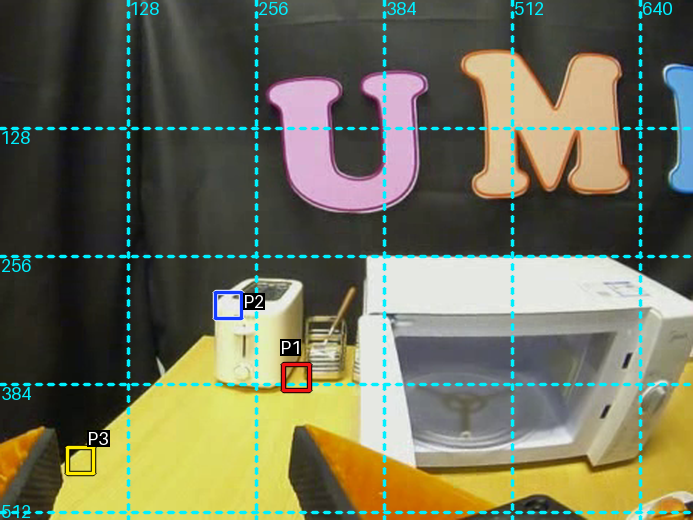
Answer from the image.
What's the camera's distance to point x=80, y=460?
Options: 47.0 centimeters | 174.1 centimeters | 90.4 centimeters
47.0 centimeters
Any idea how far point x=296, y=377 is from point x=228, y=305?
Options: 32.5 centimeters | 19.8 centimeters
19.8 centimeters
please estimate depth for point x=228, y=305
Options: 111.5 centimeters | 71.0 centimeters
71.0 centimeters
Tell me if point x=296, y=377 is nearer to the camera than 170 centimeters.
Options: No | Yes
Yes
